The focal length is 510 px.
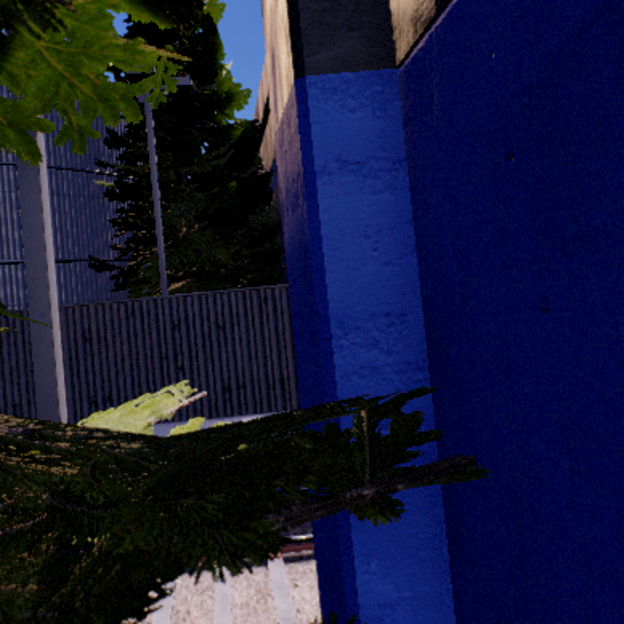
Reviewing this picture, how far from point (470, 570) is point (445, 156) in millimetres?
1764

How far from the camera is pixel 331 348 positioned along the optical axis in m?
2.51

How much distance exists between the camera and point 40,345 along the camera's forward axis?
12.1 ft

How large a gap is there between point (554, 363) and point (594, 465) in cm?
29

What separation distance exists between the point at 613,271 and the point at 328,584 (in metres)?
2.45

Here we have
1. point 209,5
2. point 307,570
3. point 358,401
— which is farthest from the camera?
point 209,5

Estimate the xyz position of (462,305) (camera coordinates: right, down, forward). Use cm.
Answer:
(58, -3, 218)

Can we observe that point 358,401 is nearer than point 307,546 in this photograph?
Yes

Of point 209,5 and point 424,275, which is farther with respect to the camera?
point 209,5

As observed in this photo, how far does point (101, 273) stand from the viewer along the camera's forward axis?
55.4ft

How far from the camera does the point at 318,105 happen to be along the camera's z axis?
8.11 ft

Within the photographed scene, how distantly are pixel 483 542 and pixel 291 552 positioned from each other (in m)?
6.45

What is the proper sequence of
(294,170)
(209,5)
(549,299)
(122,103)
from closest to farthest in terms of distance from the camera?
(549,299) < (294,170) < (122,103) < (209,5)

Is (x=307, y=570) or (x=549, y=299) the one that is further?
(x=307, y=570)

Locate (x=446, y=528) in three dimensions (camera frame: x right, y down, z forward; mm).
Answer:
(608, 1015, 2613)

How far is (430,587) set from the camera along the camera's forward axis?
8.58 feet

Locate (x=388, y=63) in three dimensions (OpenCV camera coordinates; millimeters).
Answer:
(360, -1221, 2536)

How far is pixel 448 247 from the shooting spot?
7.35ft

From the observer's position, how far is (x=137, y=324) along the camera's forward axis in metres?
9.35

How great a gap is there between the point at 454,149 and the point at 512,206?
443 mm

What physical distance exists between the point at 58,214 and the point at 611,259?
1721cm

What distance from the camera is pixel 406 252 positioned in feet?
8.42

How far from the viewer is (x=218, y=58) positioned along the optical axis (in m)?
16.6
